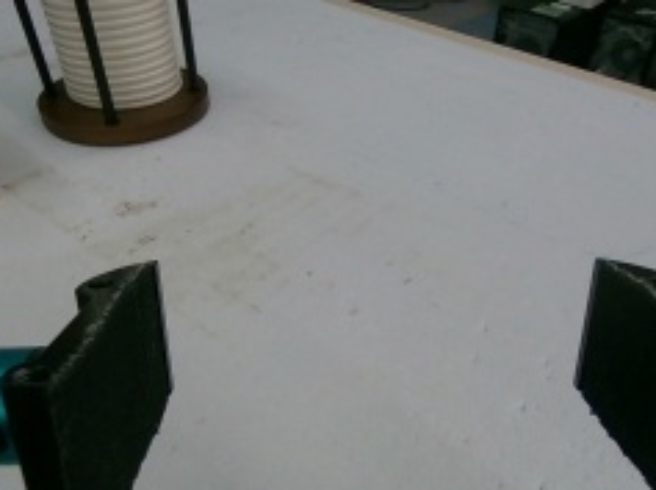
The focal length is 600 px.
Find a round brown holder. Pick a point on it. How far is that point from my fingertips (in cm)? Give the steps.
Where the fingertips would meet: at (373, 366), depth ≈ 11.2 cm
Round brown holder: at (76, 123), depth ≈ 35.6 cm
Forward = object depth - fingertip depth = 35.6 - 11.2 = 24.4 cm
Right of the fingertips ≈ -15.7 cm
Down from the fingertips ≈ -13.0 cm
Distance = sqrt(forward^2 + right^2 + down^2) = sqrt(24.4^2 + (-15.7)^2 + (-13.0)^2) = 31.8 cm
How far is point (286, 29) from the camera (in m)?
0.510
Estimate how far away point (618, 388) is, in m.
0.101
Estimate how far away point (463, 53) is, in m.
0.474
